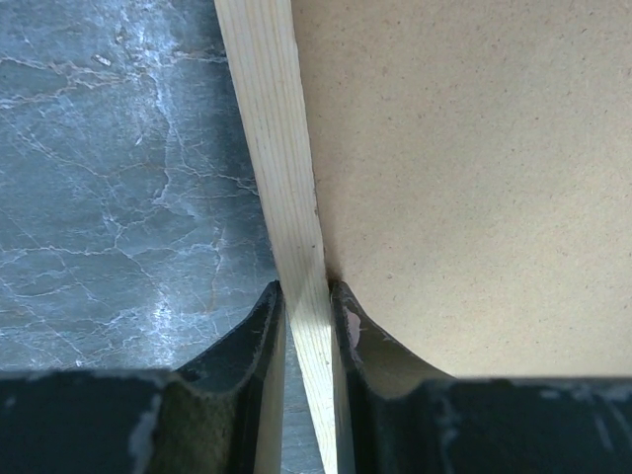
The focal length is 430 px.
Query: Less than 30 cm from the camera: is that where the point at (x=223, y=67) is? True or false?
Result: true
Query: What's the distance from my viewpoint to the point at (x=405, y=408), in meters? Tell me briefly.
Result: Relative to the camera, the point at (x=405, y=408) sits at a depth of 0.032 m.
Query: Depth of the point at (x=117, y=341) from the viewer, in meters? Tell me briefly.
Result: The camera sees the point at (x=117, y=341) at a depth of 0.166 m.
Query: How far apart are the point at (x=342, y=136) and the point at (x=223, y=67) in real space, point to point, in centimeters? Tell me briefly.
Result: Going straight from the point at (x=342, y=136) to the point at (x=223, y=67) covers 3.7 cm.
